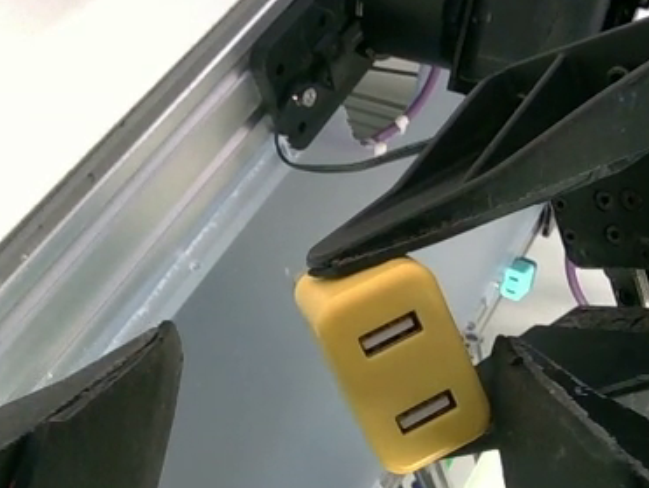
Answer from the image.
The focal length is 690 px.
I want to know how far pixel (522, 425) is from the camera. ~118 millimetres
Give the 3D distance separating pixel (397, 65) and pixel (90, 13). ~238 millimetres
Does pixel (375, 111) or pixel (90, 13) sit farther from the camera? Pixel (375, 111)
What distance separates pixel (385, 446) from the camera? ~138 millimetres
